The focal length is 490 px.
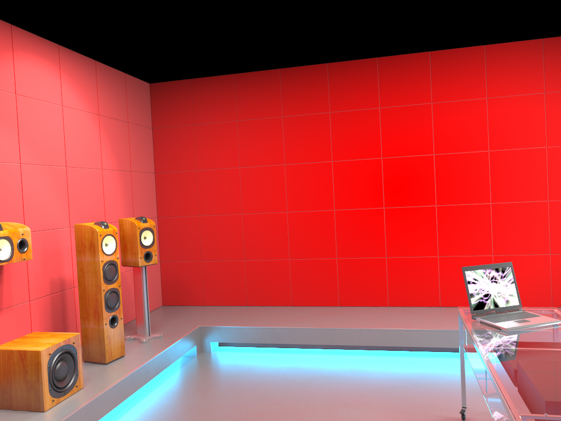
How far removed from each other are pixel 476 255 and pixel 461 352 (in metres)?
1.95

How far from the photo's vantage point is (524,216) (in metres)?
4.58

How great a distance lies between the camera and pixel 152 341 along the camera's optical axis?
412 cm

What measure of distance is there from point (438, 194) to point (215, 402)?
2834 millimetres

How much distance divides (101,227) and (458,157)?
3303 mm

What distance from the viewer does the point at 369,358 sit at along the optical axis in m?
4.16

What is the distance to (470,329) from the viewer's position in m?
2.50

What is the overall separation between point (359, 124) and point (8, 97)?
122 inches

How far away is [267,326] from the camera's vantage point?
4.39 meters

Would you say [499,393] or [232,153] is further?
[232,153]

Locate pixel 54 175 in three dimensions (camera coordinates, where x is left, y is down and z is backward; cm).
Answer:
(179, -28, -385)

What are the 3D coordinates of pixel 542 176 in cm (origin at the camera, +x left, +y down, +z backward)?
(-244, -31, -453)

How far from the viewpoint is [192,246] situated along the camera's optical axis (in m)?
5.38

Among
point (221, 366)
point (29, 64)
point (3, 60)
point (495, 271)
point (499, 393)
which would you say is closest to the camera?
point (499, 393)

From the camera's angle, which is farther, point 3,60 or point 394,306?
point 394,306

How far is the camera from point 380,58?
4.82 m

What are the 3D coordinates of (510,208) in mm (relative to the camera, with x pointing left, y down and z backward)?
(-2182, -23, -4603)

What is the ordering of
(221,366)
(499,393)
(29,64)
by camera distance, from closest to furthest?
(499,393) → (29,64) → (221,366)

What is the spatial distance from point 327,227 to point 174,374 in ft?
6.77

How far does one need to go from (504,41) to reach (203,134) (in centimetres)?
313

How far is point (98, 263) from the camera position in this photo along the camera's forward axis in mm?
3546

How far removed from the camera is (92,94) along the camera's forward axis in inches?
172
